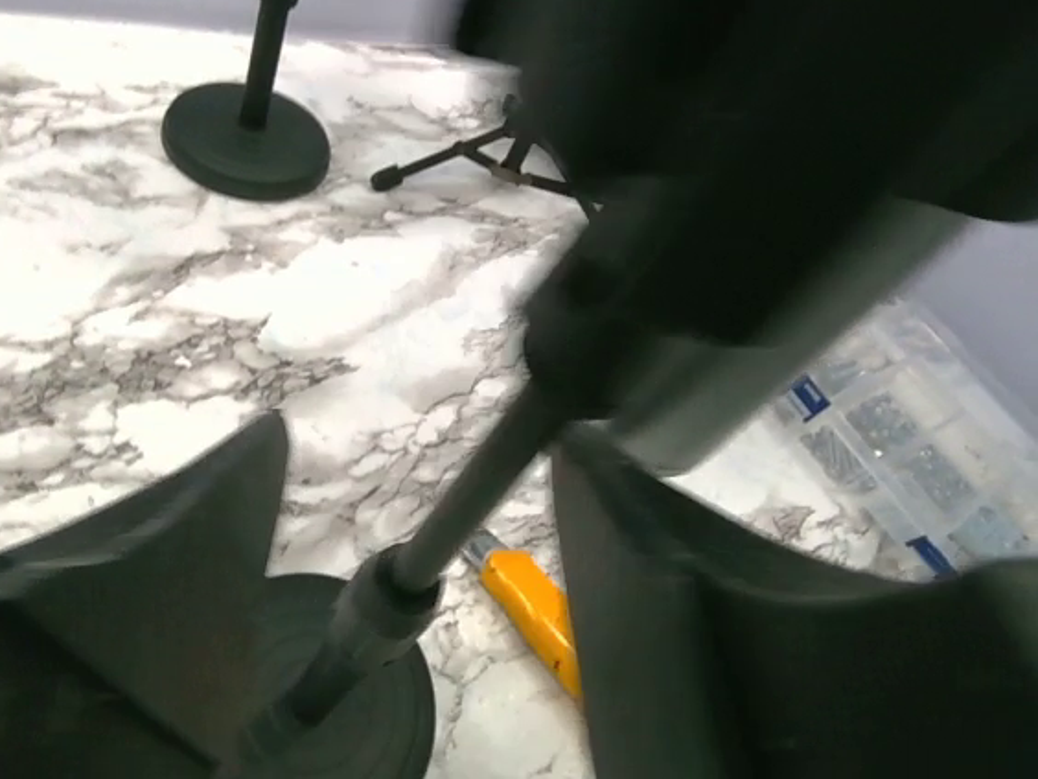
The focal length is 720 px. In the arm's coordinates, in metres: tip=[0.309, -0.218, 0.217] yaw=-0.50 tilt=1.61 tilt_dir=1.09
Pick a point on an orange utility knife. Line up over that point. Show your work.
Orange utility knife: at (516, 581)
Spot straight below the gripper: (273, 695)
Offset right in the picture: about 0.105 m
Offset up in the picture: about 0.062 m
Picture right, in the arm's axes = (cos(yaw), sin(yaw)) = (cos(-0.50), sin(-0.50)) = (0.878, -0.479)
Picture up, in the arm's axes = (-sin(yaw), cos(yaw)) = (0.479, 0.878)
Move = offset right * picture right + offset up * picture up = 0.105 * (0.878, -0.479) + 0.062 * (0.479, 0.878) = (0.122, 0.004) m
New position = tip + move = (0.309, -0.218) + (0.122, 0.004) = (0.431, -0.214) m
Distance to move = sqrt(0.122^2 + 0.004^2) = 0.122 m
Lined up before moving (within 0.02 m)? 0.122 >= 0.02, so no
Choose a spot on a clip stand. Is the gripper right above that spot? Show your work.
Clip stand: at (251, 144)
Spot straight below the gripper: (273, 695)
Offset right in the picture: about -0.071 m
Offset up in the picture: about 0.325 m
Picture right, in the arm's axes = (cos(yaw), sin(yaw)) = (cos(-0.50), sin(-0.50)) = (0.878, -0.479)
Picture up, in the arm's axes = (-sin(yaw), cos(yaw)) = (0.479, 0.878)
Move = offset right * picture right + offset up * picture up = -0.071 * (0.878, -0.479) + 0.325 * (0.479, 0.878) = (0.093, 0.319) m
New position = tip + move = (0.309, -0.218) + (0.093, 0.319) = (0.402, 0.101) m
Distance to move = sqrt(0.093^2 + 0.319^2) = 0.332 m
Lined up (within 0.02 m)? 0.332 >= 0.02, so no
